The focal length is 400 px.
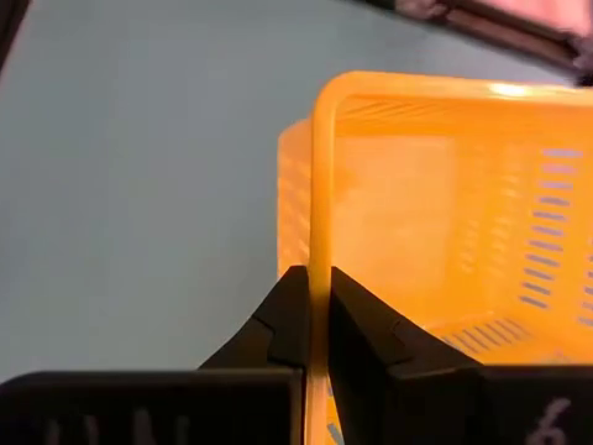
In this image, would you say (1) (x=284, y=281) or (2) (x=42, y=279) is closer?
(1) (x=284, y=281)

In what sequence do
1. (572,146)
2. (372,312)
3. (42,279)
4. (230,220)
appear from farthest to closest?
(230,220) → (42,279) → (572,146) → (372,312)

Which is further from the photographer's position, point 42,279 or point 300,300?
point 42,279

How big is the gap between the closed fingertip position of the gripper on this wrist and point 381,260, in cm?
9.5

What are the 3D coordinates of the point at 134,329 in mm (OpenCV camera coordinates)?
(-130, 85, 317)

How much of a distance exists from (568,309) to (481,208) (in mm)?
62

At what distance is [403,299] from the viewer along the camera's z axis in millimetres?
203

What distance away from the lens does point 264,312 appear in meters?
0.08

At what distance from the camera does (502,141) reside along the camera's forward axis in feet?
0.67

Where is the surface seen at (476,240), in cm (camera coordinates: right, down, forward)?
(9.4, 0.9, 21.2)

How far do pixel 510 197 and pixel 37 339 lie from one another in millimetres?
333

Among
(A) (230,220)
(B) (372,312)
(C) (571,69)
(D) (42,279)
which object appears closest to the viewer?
(B) (372,312)

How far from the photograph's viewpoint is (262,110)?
0.41m

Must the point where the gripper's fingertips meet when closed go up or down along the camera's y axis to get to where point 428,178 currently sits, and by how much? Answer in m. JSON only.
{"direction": "up", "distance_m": 0.040}

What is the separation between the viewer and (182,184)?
36.2 centimetres

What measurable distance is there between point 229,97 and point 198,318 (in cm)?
21.7

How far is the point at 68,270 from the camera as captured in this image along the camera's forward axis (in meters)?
0.31

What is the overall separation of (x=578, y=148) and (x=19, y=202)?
377 mm

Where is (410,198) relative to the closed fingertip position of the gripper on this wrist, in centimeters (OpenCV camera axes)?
(4.8, -3.0, 9.0)

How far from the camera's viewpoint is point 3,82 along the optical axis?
337mm

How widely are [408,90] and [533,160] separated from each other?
0.14m

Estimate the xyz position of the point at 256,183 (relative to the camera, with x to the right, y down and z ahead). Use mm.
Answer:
(-39, -37, 386)

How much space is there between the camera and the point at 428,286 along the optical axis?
207mm

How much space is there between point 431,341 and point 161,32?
421mm

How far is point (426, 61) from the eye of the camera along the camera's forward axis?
49.9 cm

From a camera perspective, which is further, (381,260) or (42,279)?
(42,279)

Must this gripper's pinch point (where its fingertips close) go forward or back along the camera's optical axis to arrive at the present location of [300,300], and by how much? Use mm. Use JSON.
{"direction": "back", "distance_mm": 26}
